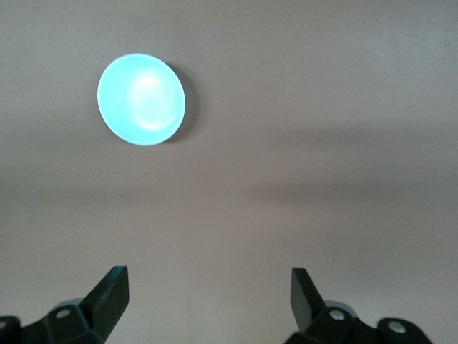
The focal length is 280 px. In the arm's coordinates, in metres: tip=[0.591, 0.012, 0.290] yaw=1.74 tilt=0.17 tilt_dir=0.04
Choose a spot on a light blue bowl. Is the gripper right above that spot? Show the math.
Light blue bowl: pixel (140, 93)
Going straight down, the gripper lands at: (225, 159)
Error right in the image ≈ -0.124 m
Error up in the image ≈ 0.102 m
Image right, in the arm's axes = (cos(yaw), sin(yaw)) = (cos(1.74), sin(1.74)) = (-0.168, 0.986)
Image up, in the arm's axes = (-sin(yaw), cos(yaw)) = (-0.986, -0.168)
Move = error right × image right + error up × image up = -0.124 × (-0.168, 0.986) + 0.102 × (-0.986, -0.168) = (-0.080, -0.139) m
Goal = tip + move = (0.591, 0.012) + (-0.080, -0.139) = (0.511, -0.127) m
Distance to move = √((-0.080)² + (-0.139)²) = 0.160 m
Lined up (within 0.02 m)? 0.160 ≥ 0.02, so no
